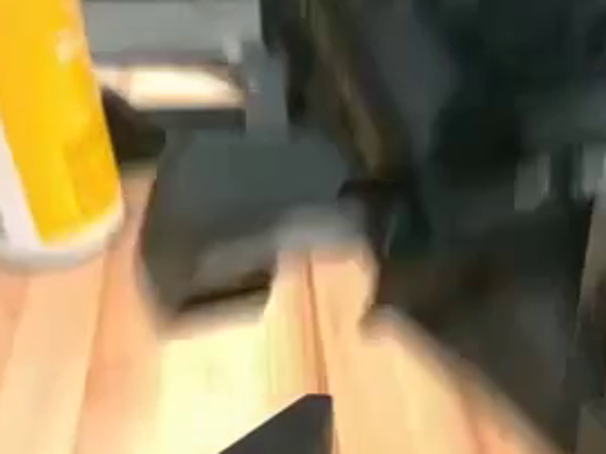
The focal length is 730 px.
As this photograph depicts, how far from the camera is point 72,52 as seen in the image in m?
0.464

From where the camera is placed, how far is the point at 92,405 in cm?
41.5

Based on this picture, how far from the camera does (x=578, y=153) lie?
170 millimetres

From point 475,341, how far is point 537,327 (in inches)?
0.78

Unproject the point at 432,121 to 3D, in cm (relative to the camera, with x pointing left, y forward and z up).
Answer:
(-3.1, 17.4, 2.5)

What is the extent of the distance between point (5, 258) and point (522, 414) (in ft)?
1.364

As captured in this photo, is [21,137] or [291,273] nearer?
[21,137]

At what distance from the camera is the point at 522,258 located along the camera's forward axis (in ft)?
0.545

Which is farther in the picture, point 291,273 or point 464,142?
point 291,273

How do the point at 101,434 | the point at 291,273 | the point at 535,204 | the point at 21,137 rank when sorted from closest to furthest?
the point at 535,204 → the point at 101,434 → the point at 21,137 → the point at 291,273

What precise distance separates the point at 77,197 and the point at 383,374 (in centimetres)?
23.2

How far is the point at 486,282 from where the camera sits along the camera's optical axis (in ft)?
0.567

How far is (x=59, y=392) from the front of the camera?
42.3 cm

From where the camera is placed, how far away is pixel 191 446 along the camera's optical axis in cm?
38.9

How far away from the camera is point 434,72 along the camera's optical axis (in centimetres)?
17.6

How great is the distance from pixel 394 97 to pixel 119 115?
0.434 metres

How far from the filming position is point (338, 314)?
467 millimetres

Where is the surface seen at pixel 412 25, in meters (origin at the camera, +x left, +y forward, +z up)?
(-0.027, 0.181, 0.049)

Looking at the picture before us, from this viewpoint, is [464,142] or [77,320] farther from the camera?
[77,320]

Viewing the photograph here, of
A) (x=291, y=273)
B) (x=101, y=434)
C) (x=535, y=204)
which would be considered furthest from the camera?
(x=291, y=273)

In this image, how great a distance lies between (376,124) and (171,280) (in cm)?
6.5

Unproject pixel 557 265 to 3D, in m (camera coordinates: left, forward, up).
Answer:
(-0.060, 0.166, -0.009)

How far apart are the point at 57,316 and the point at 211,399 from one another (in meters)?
0.123
